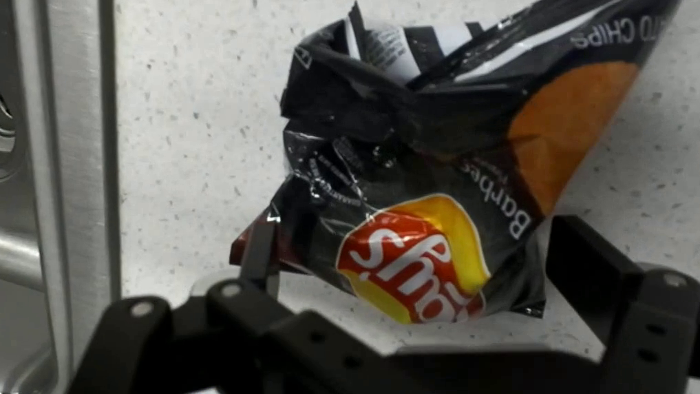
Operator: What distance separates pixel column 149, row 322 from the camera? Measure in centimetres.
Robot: 10.0 centimetres
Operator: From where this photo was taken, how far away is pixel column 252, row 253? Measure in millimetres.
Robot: 137 millimetres
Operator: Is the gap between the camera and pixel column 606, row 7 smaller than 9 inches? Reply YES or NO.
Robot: YES
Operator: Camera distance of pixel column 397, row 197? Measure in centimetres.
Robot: 17.2 centimetres
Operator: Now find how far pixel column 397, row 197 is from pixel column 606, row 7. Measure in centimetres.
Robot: 8.1 centimetres
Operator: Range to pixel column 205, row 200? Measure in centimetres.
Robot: 22.6 centimetres
